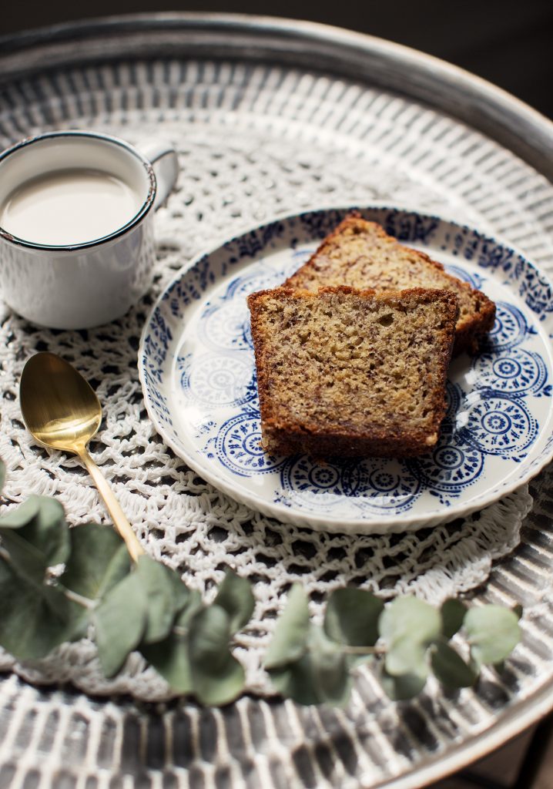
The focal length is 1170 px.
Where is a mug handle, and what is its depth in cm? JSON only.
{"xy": [162, 168], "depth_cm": 63.9}
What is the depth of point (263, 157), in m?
0.698
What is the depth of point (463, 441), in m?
0.553
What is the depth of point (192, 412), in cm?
57.1
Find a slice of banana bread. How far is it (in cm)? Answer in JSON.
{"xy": [352, 369], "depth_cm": 55.3}
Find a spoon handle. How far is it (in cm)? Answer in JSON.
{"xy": [112, 506], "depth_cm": 52.6}
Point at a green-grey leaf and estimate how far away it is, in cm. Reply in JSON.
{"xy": [120, 622], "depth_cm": 46.0}
